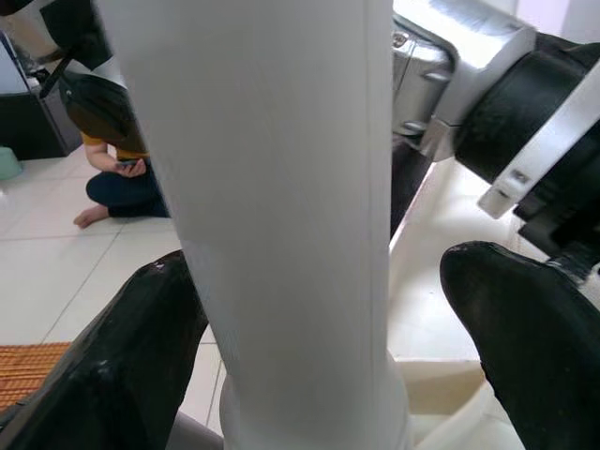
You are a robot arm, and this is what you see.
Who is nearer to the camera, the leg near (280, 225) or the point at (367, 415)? the leg near (280, 225)
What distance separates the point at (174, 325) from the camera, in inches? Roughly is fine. 3 inches
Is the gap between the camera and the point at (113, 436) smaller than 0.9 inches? no
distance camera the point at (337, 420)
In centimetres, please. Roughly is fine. 8 centimetres
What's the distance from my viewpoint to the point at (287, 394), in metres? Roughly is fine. 0.07 metres
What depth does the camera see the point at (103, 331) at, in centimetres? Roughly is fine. 6 centimetres
